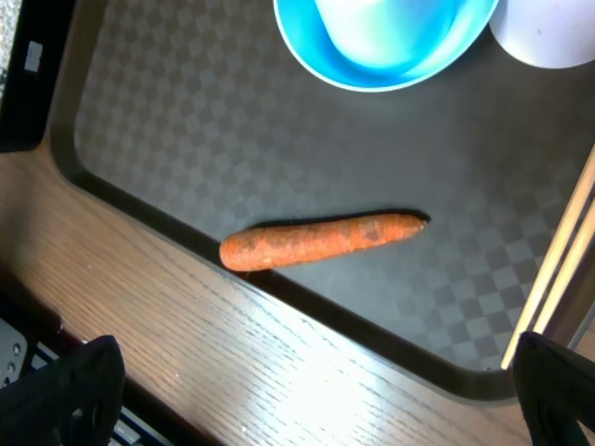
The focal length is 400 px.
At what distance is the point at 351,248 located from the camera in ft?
0.814

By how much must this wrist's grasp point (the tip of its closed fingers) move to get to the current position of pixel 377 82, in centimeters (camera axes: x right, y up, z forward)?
(4.3, 11.4, 13.0)

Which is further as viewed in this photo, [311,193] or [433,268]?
[311,193]

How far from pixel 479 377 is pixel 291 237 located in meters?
0.144

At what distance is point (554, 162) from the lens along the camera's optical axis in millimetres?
221

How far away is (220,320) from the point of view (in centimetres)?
31.1

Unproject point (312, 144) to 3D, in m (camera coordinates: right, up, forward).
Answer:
(0.011, 0.053, 0.271)

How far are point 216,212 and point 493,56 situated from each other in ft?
0.685

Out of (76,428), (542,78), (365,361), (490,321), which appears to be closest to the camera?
(76,428)

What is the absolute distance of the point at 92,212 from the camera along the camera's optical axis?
34.7 centimetres

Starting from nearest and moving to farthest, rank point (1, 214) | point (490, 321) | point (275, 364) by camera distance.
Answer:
point (490, 321)
point (275, 364)
point (1, 214)

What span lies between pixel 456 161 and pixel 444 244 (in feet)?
0.168

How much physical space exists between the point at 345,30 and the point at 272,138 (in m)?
0.097

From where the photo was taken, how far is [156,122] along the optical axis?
1.027 feet

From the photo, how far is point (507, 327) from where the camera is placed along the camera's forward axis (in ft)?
0.777

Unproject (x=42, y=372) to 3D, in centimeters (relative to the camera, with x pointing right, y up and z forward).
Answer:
(-4.6, -2.7, 7.3)

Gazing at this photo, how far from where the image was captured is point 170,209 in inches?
12.45

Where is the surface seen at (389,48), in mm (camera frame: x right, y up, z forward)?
(49, 93, 211)

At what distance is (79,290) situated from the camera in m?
0.361

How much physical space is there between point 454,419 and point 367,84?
0.215m

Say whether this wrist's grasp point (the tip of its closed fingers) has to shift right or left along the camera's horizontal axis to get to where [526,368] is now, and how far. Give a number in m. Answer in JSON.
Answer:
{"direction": "right", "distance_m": 0.049}

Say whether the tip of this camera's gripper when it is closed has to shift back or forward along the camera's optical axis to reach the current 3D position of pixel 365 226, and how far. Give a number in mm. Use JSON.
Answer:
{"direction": "forward", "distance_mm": 151}

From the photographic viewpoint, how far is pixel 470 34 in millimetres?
194

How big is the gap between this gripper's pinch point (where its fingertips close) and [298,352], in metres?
0.204

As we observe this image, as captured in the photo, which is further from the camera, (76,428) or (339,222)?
(339,222)

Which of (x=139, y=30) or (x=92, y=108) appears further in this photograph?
(x=92, y=108)
